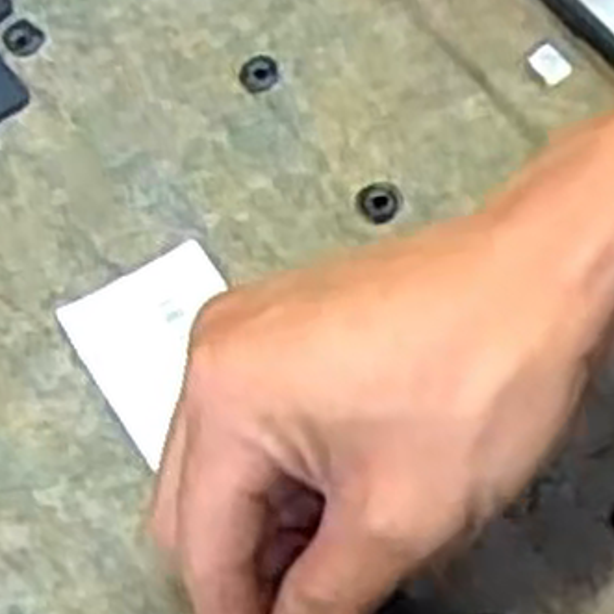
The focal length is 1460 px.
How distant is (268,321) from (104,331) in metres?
0.115

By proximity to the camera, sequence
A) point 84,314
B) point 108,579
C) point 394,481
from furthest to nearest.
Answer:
1. point 84,314
2. point 108,579
3. point 394,481

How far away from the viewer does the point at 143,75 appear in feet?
1.558

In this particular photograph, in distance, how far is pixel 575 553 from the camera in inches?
16.11

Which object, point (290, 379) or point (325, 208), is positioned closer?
point (290, 379)

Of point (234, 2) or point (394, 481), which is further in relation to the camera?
point (234, 2)

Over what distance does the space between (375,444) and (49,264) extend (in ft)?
0.518

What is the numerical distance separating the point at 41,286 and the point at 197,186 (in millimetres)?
58

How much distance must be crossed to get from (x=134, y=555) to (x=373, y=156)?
0.477 feet

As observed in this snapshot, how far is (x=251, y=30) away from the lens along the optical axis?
48.0cm

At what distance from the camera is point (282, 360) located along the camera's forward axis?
0.330 m

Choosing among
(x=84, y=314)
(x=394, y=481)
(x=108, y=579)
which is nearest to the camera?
(x=394, y=481)

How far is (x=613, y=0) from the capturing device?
524mm

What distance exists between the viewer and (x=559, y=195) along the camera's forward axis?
34.0cm

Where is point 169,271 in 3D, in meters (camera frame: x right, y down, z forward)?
(-0.042, -0.011, 0.445)

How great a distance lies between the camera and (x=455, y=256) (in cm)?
34.1

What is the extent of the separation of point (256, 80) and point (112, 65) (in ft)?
0.158

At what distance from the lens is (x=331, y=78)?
46.8 cm

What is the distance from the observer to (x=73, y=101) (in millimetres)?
472

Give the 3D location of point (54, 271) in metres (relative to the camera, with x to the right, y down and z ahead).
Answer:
(-0.077, -0.011, 0.445)

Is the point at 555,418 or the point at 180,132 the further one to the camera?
the point at 180,132

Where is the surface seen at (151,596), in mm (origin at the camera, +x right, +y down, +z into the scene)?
(-43, 79, 398)

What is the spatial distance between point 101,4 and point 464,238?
196 millimetres
